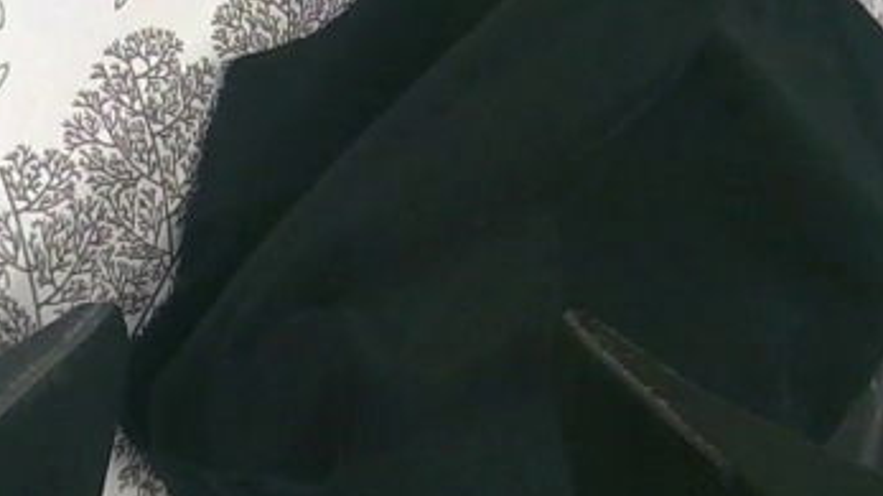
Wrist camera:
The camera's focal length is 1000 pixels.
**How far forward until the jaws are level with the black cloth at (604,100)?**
0.045m

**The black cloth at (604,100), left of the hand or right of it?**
right

